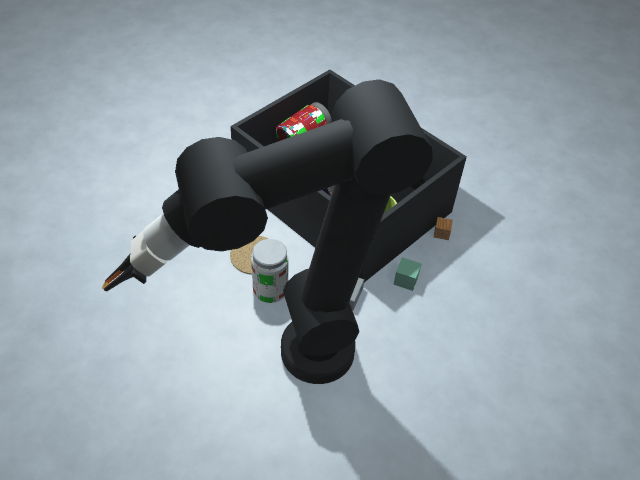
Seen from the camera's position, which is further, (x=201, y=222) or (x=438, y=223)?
(x=438, y=223)

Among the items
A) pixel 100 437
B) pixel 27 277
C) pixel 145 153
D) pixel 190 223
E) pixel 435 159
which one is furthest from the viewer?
pixel 145 153

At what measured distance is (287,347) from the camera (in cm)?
131.1

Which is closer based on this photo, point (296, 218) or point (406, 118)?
point (406, 118)

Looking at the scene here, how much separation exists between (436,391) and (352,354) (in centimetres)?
16.8

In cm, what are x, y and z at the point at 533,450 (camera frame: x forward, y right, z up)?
(123.7, 37.2, -36.7)

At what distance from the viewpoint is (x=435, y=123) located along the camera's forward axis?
70.79 inches

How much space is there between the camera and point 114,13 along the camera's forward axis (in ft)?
6.761

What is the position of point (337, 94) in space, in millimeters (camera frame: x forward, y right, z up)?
(1659, 41, 340)

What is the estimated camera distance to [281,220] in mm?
1561

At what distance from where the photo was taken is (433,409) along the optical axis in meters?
1.280

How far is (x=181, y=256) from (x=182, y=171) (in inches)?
21.76

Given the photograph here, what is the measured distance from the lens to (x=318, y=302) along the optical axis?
1167mm

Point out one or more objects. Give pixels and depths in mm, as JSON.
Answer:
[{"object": "cube", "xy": [443, 228], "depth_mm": 1522}]

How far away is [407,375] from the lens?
1.323 meters

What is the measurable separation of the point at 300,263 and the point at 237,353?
0.249 m

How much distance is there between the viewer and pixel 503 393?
1.307 meters

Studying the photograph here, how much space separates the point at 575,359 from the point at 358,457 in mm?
471
